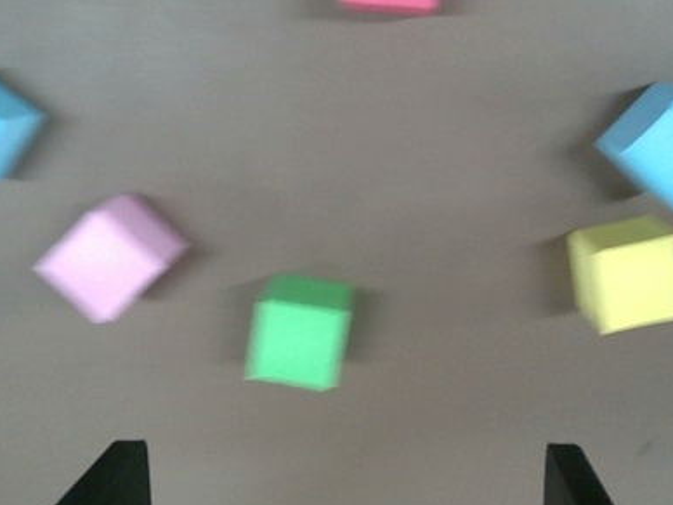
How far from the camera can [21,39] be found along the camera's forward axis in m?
0.50

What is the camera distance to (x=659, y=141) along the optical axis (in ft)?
1.43

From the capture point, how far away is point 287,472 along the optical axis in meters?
0.59

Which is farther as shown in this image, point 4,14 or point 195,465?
point 195,465

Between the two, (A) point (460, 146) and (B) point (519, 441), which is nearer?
(A) point (460, 146)

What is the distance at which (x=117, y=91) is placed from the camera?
50.5cm

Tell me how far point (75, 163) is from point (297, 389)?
0.25 m

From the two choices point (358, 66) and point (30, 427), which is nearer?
point (358, 66)

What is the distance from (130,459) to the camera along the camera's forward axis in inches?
5.74

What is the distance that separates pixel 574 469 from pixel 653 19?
0.44 meters

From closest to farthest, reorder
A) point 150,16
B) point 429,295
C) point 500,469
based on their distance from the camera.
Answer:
point 150,16
point 429,295
point 500,469

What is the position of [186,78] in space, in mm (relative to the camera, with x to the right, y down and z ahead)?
(-109, -128, 500)

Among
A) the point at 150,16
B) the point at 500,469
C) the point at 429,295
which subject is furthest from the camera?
the point at 500,469

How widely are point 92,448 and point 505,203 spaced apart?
403 mm

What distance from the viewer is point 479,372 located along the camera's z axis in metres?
0.56

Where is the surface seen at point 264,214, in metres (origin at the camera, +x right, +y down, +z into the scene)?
(-0.054, -0.030, 0.527)

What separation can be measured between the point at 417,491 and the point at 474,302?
181 mm

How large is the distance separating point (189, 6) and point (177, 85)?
5.8 cm

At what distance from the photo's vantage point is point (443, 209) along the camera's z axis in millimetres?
518

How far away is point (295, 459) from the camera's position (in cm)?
58.7

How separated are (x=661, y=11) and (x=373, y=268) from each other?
0.29 metres

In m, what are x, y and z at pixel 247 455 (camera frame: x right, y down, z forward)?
(-0.075, 0.173, 0.589)

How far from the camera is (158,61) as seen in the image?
0.50 meters
